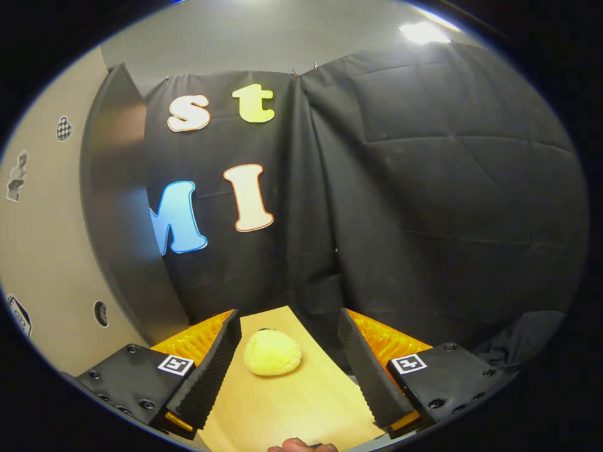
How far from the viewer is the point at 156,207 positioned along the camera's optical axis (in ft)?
2.03

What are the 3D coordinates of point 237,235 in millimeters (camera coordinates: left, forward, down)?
(267, 810, 43)

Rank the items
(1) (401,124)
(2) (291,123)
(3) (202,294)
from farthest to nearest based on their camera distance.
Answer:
1. (2) (291,123)
2. (3) (202,294)
3. (1) (401,124)

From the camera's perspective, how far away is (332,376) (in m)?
0.44

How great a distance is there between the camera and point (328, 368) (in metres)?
0.48

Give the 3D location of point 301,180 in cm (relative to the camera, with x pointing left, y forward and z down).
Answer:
(0.0, 87.7, -23.1)

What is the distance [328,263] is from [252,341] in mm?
526

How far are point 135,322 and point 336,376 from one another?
56.8 cm

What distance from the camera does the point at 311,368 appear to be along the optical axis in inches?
19.14

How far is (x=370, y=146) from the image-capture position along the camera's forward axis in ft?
2.12

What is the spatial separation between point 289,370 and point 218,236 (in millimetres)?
627

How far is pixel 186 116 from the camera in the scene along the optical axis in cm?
63.9

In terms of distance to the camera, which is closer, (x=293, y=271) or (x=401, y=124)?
(x=401, y=124)

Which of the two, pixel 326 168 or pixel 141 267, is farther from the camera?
pixel 326 168

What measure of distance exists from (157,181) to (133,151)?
0.31 m

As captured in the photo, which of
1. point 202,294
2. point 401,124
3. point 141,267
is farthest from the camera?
point 202,294

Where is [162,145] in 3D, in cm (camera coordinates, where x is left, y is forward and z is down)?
(55.1, 60.4, -37.4)

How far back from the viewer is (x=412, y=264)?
23.92 inches

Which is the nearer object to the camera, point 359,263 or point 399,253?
point 399,253

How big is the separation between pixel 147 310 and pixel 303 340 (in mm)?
536

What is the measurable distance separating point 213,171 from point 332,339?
1.15 meters

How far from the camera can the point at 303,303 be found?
3.263ft

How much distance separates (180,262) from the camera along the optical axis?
27.01 inches
